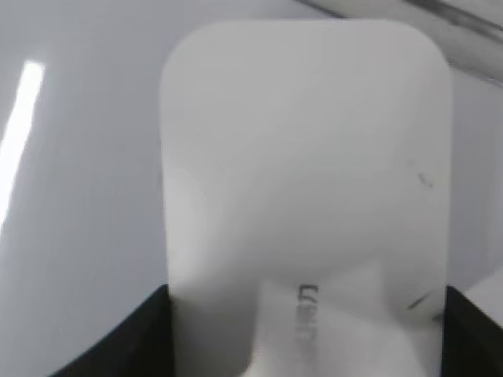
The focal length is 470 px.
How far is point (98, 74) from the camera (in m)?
0.12
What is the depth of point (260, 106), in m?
0.10
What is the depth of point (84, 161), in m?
0.13
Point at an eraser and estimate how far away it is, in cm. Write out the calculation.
Position in the image: (303, 223)
Endpoints: (167, 242), (448, 242)
Apparent size = 448 - 167 = 281 px
Physical size ≈ 5.9 cm
Depth = focal length · physical size / apparent size = 470 · 5.9 / 281 = 9.9 cm
